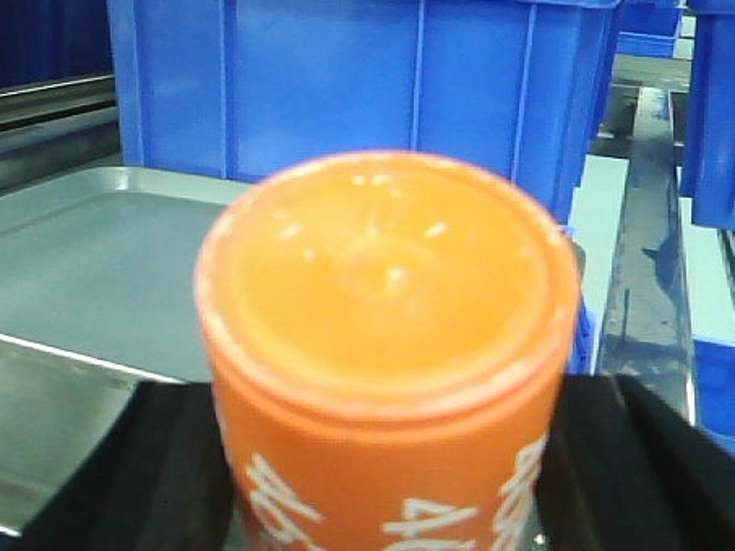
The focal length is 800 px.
The tray at (52, 258) is at a depth of 45.1 cm.
The surface at (318, 493) is at a depth of 8.6 cm.
The capacitor at (390, 339) is at a depth of 8.4 cm.
The surface at (227, 435) is at a depth of 9.6 cm.
The surface at (317, 135) is at a depth of 52.9 cm.
